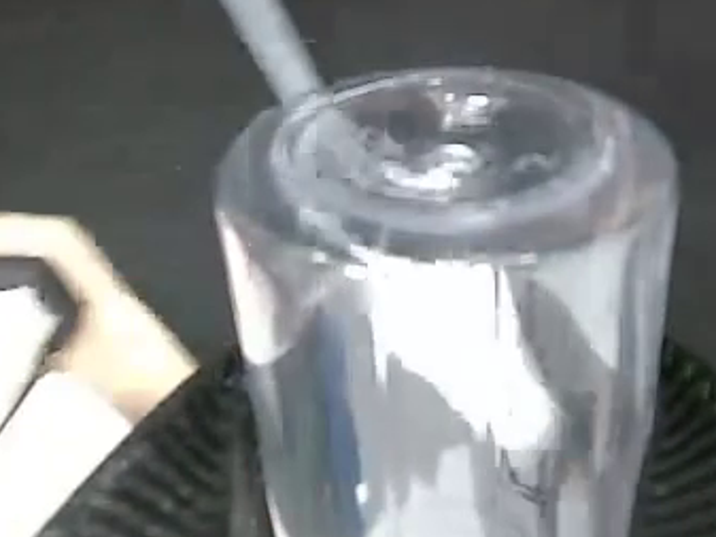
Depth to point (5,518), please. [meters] Around 0.206 meters.
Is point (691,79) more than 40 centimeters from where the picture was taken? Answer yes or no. no
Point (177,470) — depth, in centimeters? Maybe 10.8 centimeters.
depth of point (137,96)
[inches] Maybe 6.8 inches.
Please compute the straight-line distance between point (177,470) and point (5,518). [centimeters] About 11.4 centimeters.
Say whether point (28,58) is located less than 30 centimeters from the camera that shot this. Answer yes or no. yes
